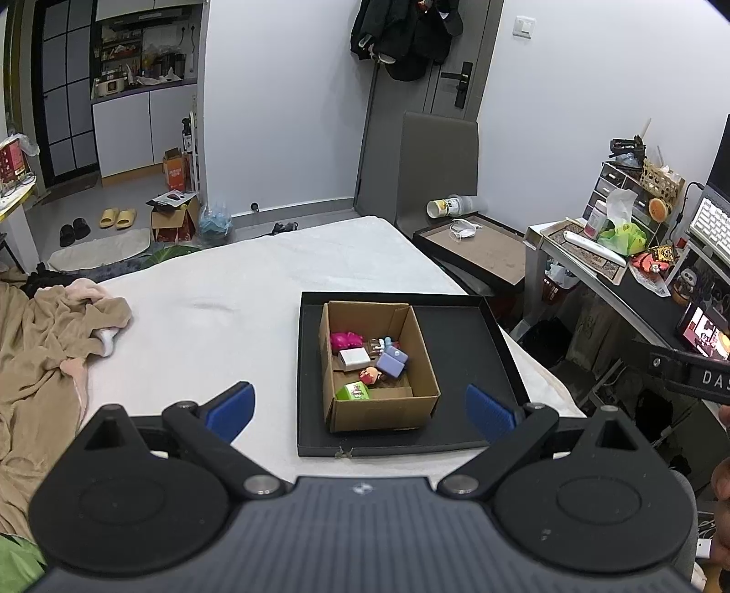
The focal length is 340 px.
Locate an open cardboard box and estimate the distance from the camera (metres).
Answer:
[379, 411], 0.454 metres

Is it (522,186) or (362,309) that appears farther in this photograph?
(522,186)

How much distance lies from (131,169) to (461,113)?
96.65 inches

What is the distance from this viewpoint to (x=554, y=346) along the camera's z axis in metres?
0.984

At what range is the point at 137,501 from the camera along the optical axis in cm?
4.6

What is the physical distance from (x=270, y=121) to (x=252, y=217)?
1.756 feet

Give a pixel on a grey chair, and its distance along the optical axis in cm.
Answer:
[438,160], 110.4 cm

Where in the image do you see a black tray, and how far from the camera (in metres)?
(461, 347), 0.670 metres

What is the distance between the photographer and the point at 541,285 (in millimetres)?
809

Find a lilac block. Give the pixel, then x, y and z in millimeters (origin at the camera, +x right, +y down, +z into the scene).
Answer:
(391,364), at (49, 99, 555)

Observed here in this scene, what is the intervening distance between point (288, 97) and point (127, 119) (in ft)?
4.957

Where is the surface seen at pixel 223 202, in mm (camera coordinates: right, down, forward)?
(-735, -540, 1643)

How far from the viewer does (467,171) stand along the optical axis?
119.7 cm

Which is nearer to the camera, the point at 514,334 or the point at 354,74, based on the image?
the point at 514,334

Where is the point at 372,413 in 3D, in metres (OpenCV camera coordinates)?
(0.015, 0.152, 0.457)

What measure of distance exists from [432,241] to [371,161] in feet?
3.597

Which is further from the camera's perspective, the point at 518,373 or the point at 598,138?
the point at 598,138

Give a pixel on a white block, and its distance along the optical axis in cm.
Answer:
[354, 359], 56.9 cm

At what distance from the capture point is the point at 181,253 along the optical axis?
1463 mm

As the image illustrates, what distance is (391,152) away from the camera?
5.420 ft

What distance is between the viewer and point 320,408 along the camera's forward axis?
1.724ft

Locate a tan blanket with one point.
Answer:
[46,347]

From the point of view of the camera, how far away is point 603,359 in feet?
2.630
